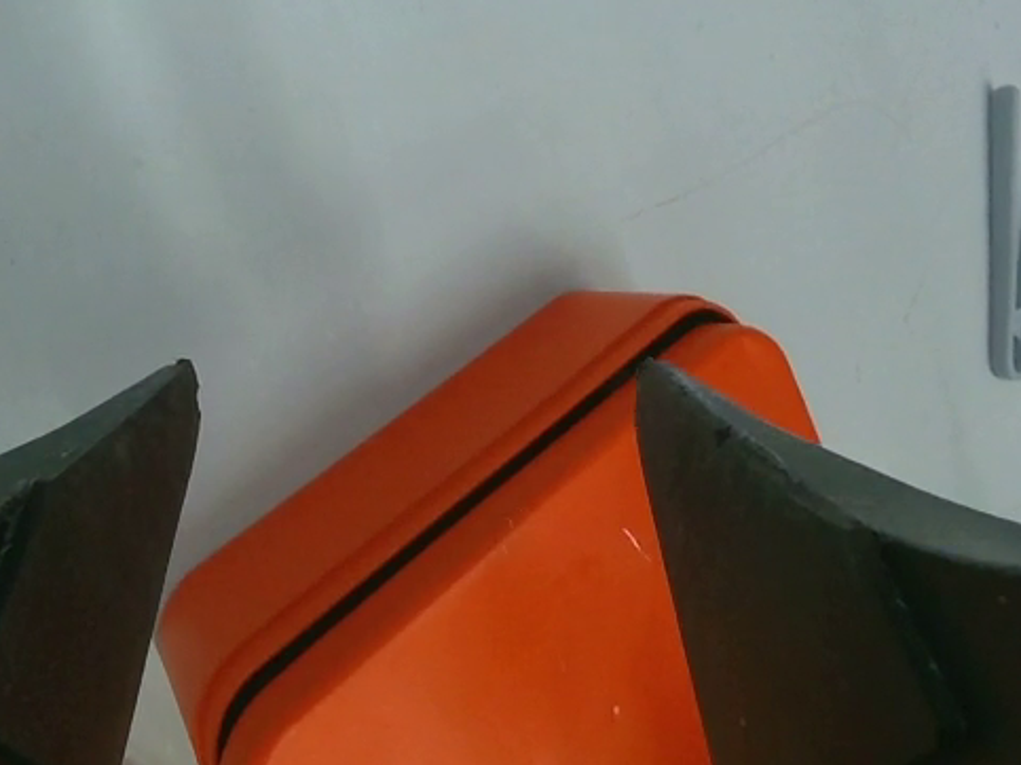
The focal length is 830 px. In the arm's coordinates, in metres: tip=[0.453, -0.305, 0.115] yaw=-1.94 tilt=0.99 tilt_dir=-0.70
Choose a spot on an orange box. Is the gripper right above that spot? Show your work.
Orange box: pixel (451, 613)
Spot straight below the gripper: (265, 352)
Error right in the picture ≈ 0.026 m
Error up in the picture ≈ -0.060 m
Picture right, in the arm's axes = (cos(yaw), sin(yaw)) = (cos(-1.94), sin(-1.94)) = (-0.361, -0.933)
Picture up, in the arm's axes = (-sin(yaw), cos(yaw)) = (0.933, -0.361)
Move = error right * picture right + error up * picture up = 0.026 * (-0.361, -0.933) + (-0.060) * (0.933, -0.361) = (-0.065, -0.003) m
Goal = tip + move = (0.453, -0.305) + (-0.065, -0.003) = (0.388, -0.308) m
Distance to move = sqrt((-0.065)^2 + (-0.003)^2) = 0.065 m
Lined up (within 0.02 m)? 0.065 >= 0.02, so no
